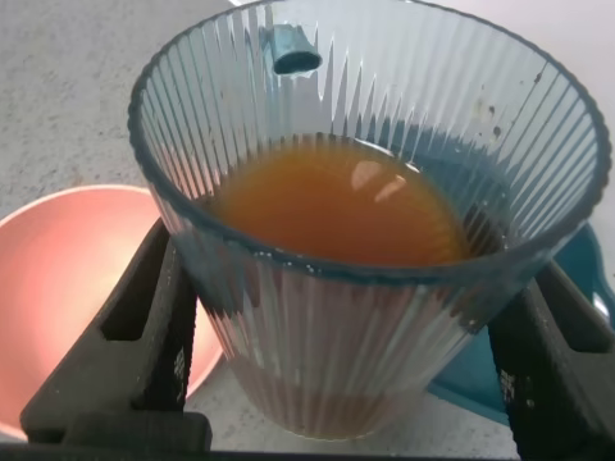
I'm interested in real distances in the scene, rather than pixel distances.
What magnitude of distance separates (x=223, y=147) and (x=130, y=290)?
0.171 feet

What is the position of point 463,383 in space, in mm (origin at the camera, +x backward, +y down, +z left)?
(-253, 94, -95)

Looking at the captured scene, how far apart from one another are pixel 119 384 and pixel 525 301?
0.08 m

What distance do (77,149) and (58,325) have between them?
0.16 m

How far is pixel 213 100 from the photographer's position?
0.370ft

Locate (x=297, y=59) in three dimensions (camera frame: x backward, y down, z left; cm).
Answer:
(-12.4, -5.1, 0.3)

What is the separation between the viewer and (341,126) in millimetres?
139

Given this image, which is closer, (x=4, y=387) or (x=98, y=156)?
(x=4, y=387)

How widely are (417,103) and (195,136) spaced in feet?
0.22

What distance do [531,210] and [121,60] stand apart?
43.1cm

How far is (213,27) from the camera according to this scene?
0.10 meters

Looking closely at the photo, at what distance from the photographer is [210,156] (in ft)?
0.39

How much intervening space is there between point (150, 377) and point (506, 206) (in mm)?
93

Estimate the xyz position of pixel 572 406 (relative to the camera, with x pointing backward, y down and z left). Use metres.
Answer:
(-0.070, 0.030, -0.045)

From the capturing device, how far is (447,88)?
0.392ft

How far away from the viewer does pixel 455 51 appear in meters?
0.11

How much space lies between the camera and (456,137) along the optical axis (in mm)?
123

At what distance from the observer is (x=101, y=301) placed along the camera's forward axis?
27.9 cm

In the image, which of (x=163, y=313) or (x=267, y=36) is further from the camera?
(x=267, y=36)

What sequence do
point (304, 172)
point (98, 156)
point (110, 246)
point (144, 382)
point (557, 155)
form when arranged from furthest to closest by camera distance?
point (98, 156) > point (110, 246) > point (304, 172) > point (557, 155) > point (144, 382)

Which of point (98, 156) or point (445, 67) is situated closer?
point (445, 67)

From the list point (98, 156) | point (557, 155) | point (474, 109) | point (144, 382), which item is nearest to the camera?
point (144, 382)

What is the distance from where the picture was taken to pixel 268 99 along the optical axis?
0.419 feet
